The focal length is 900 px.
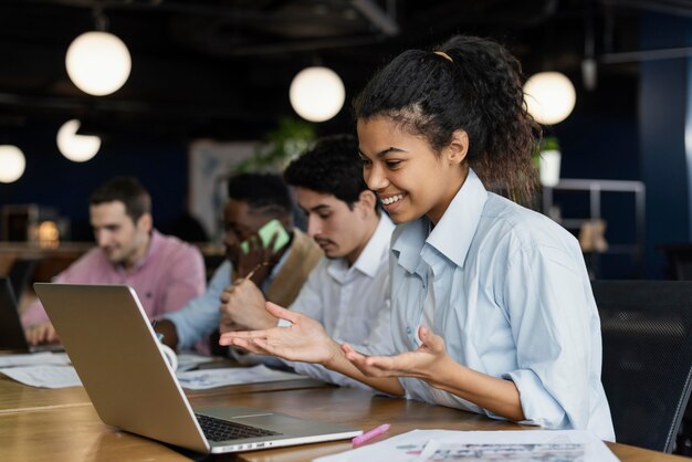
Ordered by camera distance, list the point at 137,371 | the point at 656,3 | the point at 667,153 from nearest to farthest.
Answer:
the point at 137,371 < the point at 656,3 < the point at 667,153

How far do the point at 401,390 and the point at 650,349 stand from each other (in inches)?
21.1

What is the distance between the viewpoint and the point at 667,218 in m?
8.73

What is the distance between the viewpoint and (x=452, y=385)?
5.17 feet

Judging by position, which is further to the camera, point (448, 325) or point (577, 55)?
point (577, 55)

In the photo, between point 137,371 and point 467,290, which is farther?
point 467,290

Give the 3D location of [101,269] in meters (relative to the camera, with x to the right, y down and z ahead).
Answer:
(-1.15, 0.18, 4.23)

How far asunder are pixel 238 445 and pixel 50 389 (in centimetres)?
96

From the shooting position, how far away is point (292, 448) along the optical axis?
1408mm

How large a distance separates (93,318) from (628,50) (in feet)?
28.5

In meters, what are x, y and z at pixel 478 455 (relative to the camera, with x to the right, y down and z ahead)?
(0.19, 0.32, 1.28)

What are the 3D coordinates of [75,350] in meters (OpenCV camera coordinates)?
(-0.48, 0.21, 1.61)

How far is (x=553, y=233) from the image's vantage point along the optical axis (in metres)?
1.70

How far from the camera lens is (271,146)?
519 inches

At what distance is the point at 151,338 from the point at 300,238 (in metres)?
2.10

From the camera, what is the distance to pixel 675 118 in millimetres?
8758

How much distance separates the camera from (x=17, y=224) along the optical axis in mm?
12828

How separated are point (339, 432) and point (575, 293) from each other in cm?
51

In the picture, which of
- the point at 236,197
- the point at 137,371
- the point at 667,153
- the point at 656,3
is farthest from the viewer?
the point at 667,153

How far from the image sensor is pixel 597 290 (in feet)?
6.64

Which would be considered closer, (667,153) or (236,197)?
(236,197)

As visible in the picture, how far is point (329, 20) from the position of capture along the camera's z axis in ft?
27.8

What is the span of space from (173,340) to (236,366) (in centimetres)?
79
